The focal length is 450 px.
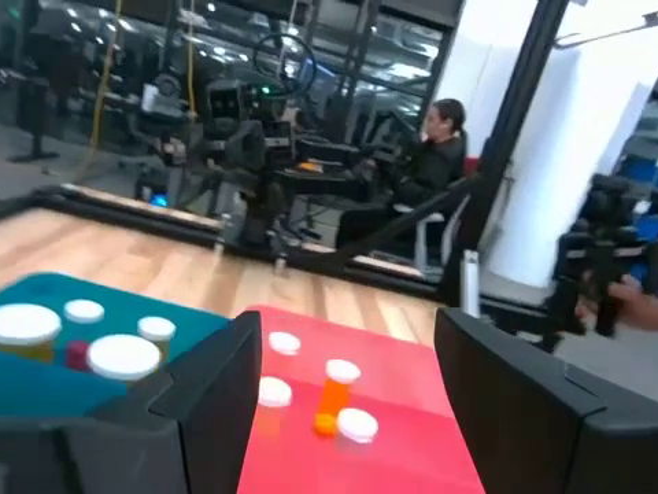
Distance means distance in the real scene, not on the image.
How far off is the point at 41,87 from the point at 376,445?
4137 millimetres

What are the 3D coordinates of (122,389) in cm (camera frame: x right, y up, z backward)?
(-13.3, -9.1, -27.6)

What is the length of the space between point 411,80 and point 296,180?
128.97 inches

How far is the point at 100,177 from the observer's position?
11.637 ft

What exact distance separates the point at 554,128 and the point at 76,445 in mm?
4667

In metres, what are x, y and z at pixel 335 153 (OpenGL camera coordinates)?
(0.010, 0.173, -0.821)

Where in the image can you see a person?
(439, 144)

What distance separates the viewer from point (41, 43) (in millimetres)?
3366

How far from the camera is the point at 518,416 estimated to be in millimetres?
72

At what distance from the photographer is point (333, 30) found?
3502mm

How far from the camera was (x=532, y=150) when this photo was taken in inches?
167.15

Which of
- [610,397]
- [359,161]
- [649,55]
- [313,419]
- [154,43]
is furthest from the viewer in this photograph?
[649,55]

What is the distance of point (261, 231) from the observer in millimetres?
776

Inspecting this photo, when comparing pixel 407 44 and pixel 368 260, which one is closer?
pixel 368 260

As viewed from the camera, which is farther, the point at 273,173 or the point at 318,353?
the point at 273,173

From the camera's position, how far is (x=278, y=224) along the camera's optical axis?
0.781 meters

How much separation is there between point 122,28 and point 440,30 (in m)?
2.508

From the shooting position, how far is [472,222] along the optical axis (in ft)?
2.722
